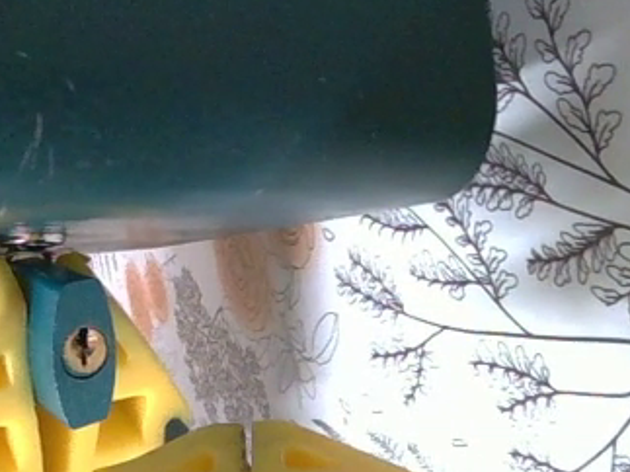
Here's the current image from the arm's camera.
In camera coordinates, the point at (389, 240) has a depth of fifteen centimetres.
Out of the point at (426, 236) and the point at (236, 359), the one further from the camera is the point at (236, 359).
The point at (162, 437) has a depth from the camera of fifteen centimetres.
From the look of it, the point at (426, 67) is eight centimetres from the camera.
The camera's distance to the point at (18, 428) is greater than its distance to the point at (6, 233) by four centimetres.
Between the point at (162, 437) and the point at (426, 236), the distance is six centimetres.
